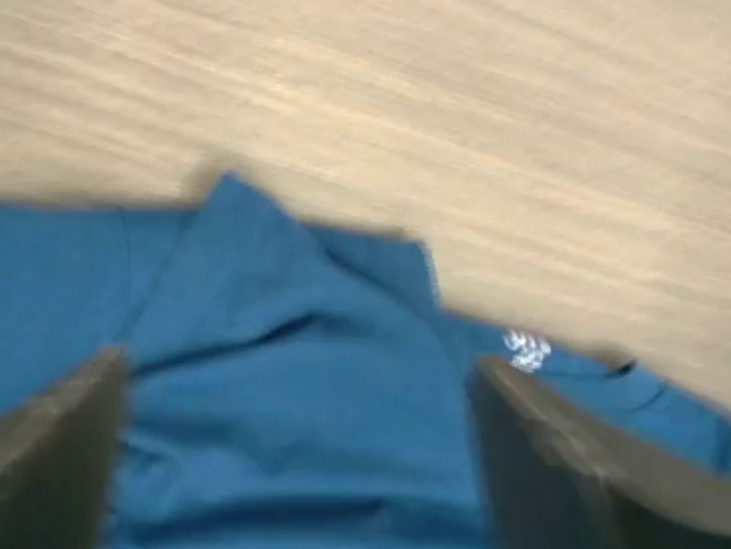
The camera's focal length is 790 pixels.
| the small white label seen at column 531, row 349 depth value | 384 millimetres |
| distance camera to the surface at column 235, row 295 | 325 millimetres |
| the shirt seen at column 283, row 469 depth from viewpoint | 338 millimetres |
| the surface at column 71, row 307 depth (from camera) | 318 millimetres |
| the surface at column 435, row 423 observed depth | 360 millimetres |
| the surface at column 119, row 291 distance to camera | 322 millimetres |
